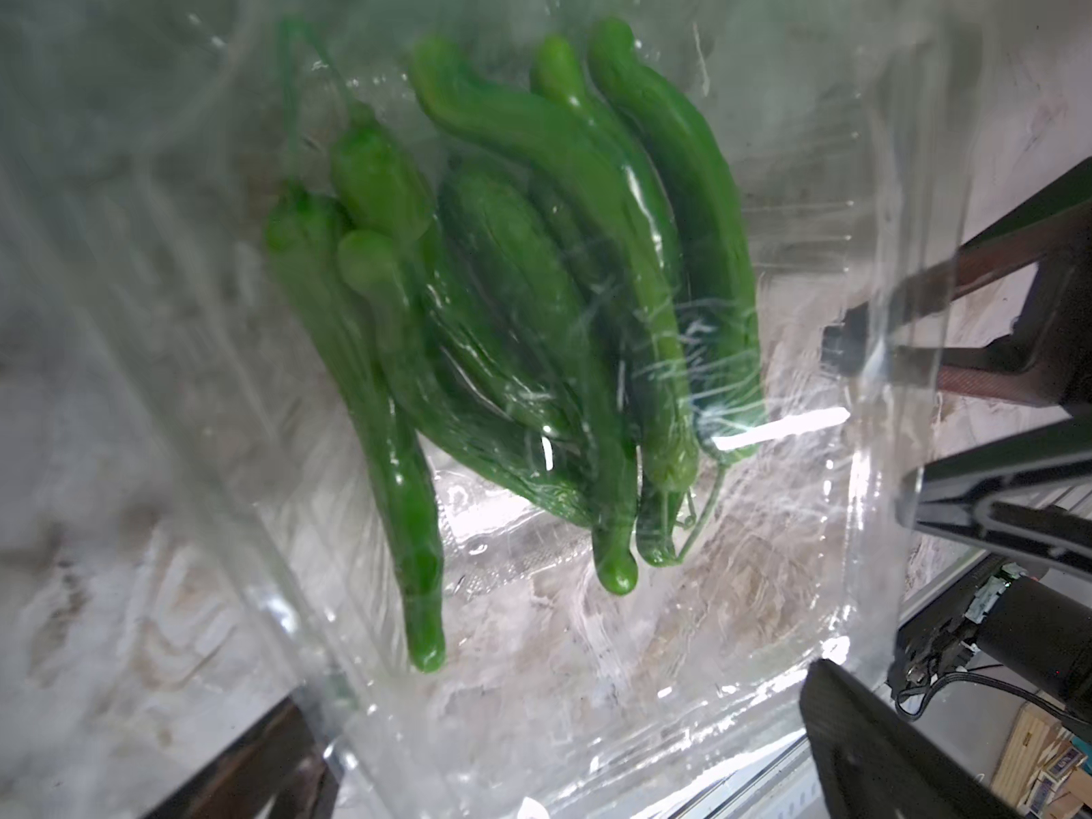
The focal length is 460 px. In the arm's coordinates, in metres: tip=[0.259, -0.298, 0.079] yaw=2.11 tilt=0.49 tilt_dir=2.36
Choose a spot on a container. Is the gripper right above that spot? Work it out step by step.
Container: at (112, 112)
Where the gripper would land: (490, 524)
Offset right in the picture ≈ -0.064 m
Offset up in the picture ≈ 0.101 m
Picture right, in the arm's axes = (cos(yaw), sin(yaw)) = (cos(2.11), sin(2.11)) = (-0.513, 0.858)
Picture up, in the arm's axes = (-sin(yaw), cos(yaw)) = (-0.858, -0.513)
Move = offset right · picture right + offset up · picture up = -0.064 · (-0.513, 0.858) + 0.101 · (-0.858, -0.513) = (-0.054, -0.107) m
Goal = tip + move = (0.259, -0.298) + (-0.054, -0.107) = (0.205, -0.405) m
Distance to move = √((-0.054)² + (-0.107)²) = 0.120 m
Lined up (within 0.02 m)? 0.120 ≥ 0.02, so no
